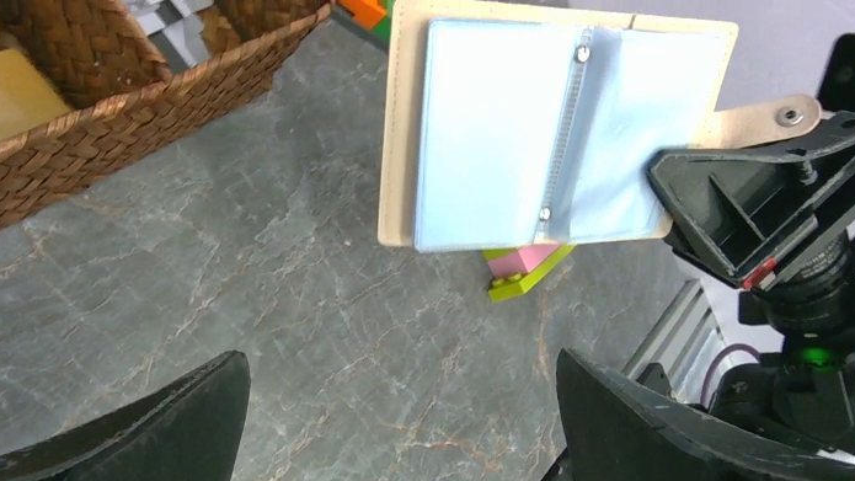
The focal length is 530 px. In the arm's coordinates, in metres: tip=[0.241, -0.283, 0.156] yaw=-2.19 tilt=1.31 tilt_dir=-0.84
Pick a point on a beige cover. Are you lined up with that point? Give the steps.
Beige cover: at (412, 39)
Spot straight below the gripper: (211, 416)
Gap right in the image ≈ 0.007 m
Gap up in the image ≈ 0.124 m
Image right, in the arm's axes = (cos(yaw), sin(yaw)) = (cos(-2.19), sin(-2.19)) = (-0.580, -0.814)
Image up, in the arm's axes = (-sin(yaw), cos(yaw)) = (0.814, -0.580)
Move = gap right * image right + gap up * image up = 0.007 * (-0.580, -0.814) + 0.124 * (0.814, -0.580) = (0.097, -0.078) m
Target = tip + move = (0.241, -0.283) + (0.097, -0.078) = (0.338, -0.361) m
Length of the move = sqrt(0.097^2 + (-0.078)^2) = 0.124 m
Lined up (within 0.02 m)? 0.124 >= 0.02, so no
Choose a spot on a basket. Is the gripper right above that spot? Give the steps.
Basket: at (140, 103)
Spot straight below the gripper: (211, 416)
Gap right in the image ≈ -0.068 m
Gap up in the image ≈ 0.097 m
Image right, in the arm's axes = (cos(yaw), sin(yaw)) = (cos(-2.19), sin(-2.19)) = (-0.580, -0.814)
Image up, in the arm's axes = (-sin(yaw), cos(yaw)) = (0.814, -0.580)
Move = gap right * image right + gap up * image up = -0.068 * (-0.580, -0.814) + 0.097 * (0.814, -0.580) = (0.118, -0.001) m
Target = tip + move = (0.241, -0.283) + (0.118, -0.001) = (0.359, -0.284) m
Length of the move = sqrt(0.118^2 + (-0.001)^2) = 0.118 m
Lined up (within 0.02 m)? 0.118 >= 0.02, so no
